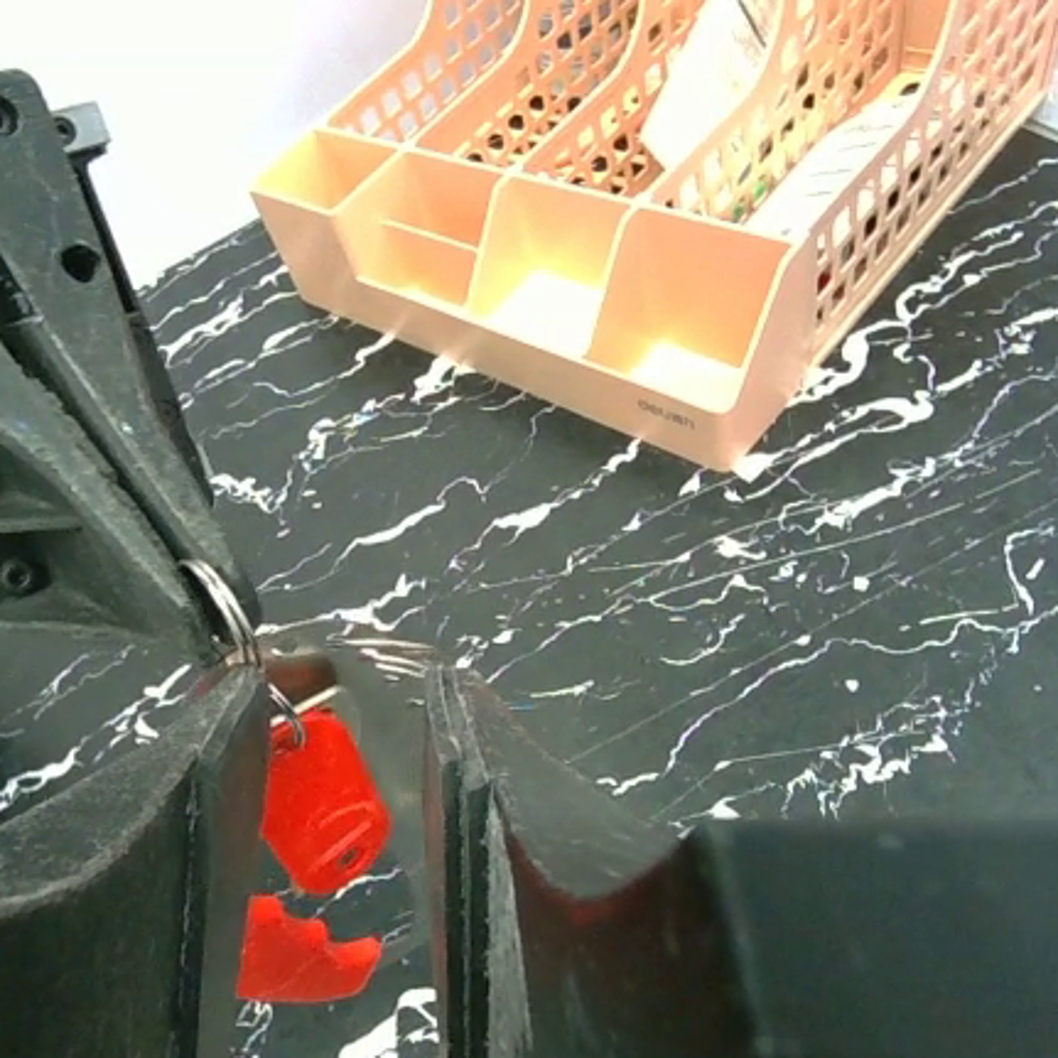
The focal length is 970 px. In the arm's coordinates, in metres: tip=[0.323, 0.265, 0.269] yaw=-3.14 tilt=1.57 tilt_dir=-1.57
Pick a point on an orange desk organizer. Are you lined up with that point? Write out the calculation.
Orange desk organizer: pixel (479, 209)
Spot straight below the gripper: (585, 1054)
Offset right in the image: about 0.012 m, after correcting for the viewing angle (in raw pixels, the point is left of the landing spot)
Offset up in the image: about 0.406 m
Image right, in the arm's axes = (cos(yaw), sin(yaw)) = (cos(-3.14), sin(-3.14)) = (-1.000, -0.002)
Image up, in the arm's axes = (-sin(yaw), cos(yaw)) = (0.002, -1.000)
Move = offset right * image right + offset up * image up = 0.012 * (-1.000, -0.002) + 0.406 * (0.002, -1.000) = (-0.011, -0.406) m
Target = tip + move = (0.323, 0.265) + (-0.011, -0.406) = (0.312, -0.141) m
Length of the move = sqrt((-0.011)^2 + (-0.406)^2) = 0.406 m
Lined up (within 0.02 m)? 0.406 >= 0.02, so no
